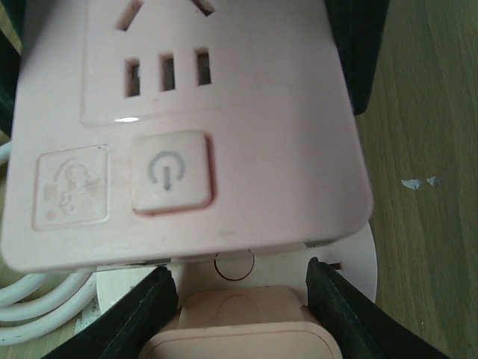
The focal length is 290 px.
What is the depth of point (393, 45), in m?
0.171
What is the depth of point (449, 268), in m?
0.130
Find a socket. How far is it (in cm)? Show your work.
Position in the image: (224, 97)
Opposite edges: (11, 136), (358, 136)
Apparent size = 358 - 11 = 347 px
True size ~ 5.9 cm
Depth = focal length * true size / apparent size = 290 * 5.9 / 347 = 4.9 cm
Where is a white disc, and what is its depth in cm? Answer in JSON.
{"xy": [351, 261], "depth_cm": 10.3}
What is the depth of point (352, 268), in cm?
10.2
